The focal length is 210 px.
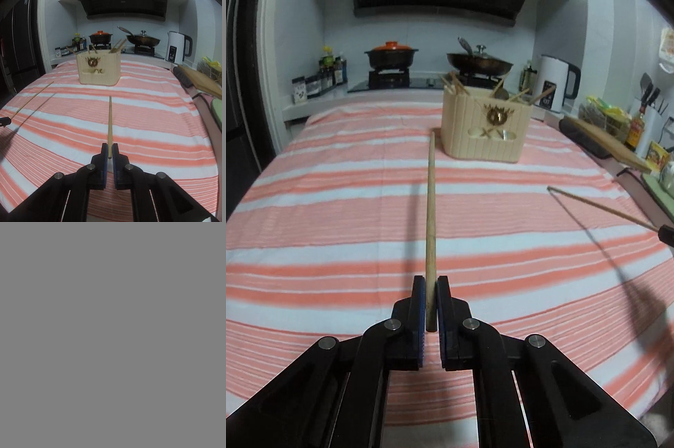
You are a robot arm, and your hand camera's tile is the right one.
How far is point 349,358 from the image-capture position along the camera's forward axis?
2.26 inches

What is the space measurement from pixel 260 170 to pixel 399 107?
24.97 inches

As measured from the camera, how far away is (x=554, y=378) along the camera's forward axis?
51 mm

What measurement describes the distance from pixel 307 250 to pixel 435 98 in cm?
64.8

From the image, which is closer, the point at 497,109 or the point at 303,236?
the point at 303,236

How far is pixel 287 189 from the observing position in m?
0.276

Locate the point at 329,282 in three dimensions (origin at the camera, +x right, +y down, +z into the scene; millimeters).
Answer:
(-121, 60, 185)

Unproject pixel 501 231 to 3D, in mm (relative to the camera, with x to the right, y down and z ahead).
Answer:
(65, 10, 267)

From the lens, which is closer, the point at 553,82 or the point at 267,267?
the point at 267,267

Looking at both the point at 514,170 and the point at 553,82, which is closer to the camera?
the point at 514,170

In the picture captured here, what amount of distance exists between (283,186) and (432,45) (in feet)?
3.841

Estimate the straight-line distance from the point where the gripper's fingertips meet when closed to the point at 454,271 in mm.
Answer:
91

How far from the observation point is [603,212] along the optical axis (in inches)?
13.34

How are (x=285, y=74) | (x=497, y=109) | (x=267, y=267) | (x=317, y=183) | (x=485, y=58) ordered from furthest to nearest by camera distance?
(x=485, y=58)
(x=285, y=74)
(x=497, y=109)
(x=317, y=183)
(x=267, y=267)

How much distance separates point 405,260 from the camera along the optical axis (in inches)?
8.61

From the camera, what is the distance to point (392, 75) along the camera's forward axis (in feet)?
2.492

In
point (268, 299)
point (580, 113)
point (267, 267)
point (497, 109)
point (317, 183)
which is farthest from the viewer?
point (580, 113)

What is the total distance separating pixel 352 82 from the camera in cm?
90.4

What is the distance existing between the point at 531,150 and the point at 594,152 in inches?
9.38

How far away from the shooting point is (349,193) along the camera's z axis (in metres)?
0.287

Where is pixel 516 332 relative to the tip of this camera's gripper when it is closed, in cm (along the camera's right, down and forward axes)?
(7.7, 6.3, 4.5)

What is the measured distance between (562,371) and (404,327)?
0.060 m

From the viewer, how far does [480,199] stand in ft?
1.013

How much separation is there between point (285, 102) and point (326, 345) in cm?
90.8

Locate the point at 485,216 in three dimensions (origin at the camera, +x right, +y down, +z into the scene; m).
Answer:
(0.048, -0.010, 0.285)

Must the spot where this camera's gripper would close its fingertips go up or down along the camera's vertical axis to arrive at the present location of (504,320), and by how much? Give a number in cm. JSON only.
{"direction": "down", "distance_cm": 5.3}

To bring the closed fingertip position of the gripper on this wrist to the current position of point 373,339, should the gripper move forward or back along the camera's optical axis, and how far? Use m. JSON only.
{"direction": "back", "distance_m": 0.065}
